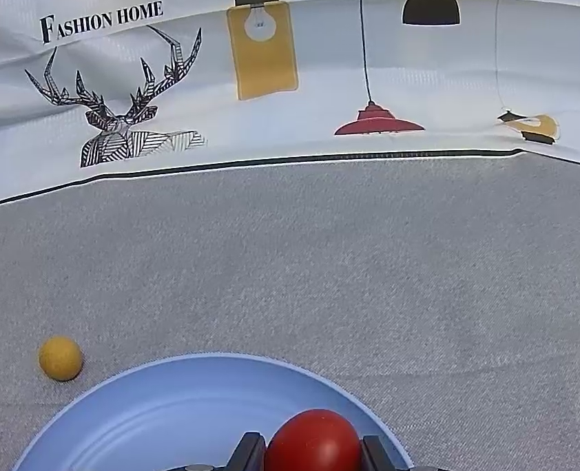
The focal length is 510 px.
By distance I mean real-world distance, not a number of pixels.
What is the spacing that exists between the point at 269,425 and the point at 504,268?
185 millimetres

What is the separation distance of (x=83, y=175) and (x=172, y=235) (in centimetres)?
13.9

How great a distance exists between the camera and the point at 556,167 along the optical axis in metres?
0.399

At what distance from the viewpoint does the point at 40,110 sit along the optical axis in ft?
1.665

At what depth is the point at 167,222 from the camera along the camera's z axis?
0.380 meters

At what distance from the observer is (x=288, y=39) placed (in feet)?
1.620

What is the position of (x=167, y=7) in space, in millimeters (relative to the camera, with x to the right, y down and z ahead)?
(-122, -233, 473)

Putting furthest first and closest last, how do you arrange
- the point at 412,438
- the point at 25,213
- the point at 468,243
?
the point at 25,213 → the point at 468,243 → the point at 412,438

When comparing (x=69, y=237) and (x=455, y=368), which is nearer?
(x=455, y=368)

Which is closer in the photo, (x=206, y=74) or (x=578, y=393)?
(x=578, y=393)

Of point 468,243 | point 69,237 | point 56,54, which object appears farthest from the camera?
point 56,54

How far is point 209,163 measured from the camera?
43.2cm

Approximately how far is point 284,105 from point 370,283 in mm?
241

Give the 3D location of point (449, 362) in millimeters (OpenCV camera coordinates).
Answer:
(88, 68, 268)

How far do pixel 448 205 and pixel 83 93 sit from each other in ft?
1.261

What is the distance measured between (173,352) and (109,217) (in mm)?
149

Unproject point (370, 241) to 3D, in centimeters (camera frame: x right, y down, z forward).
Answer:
(5.4, 0.3, 34.6)

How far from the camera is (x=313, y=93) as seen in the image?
498 mm

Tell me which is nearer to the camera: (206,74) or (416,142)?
(416,142)

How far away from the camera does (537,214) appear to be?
356 mm

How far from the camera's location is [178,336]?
299 millimetres

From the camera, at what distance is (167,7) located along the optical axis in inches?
18.62

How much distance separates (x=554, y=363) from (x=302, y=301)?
0.505 ft
